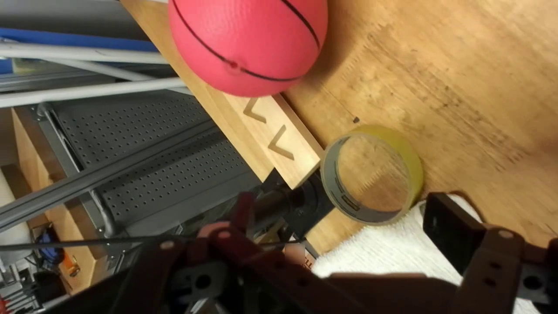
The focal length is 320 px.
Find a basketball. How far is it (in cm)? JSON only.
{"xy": [248, 44], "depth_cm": 20.3}
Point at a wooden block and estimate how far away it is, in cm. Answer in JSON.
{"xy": [284, 139], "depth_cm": 31.4}
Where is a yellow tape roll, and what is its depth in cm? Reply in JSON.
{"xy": [372, 174], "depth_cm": 28.4}
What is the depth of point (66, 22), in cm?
103.3
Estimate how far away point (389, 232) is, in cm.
26.2
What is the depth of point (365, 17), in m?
0.248
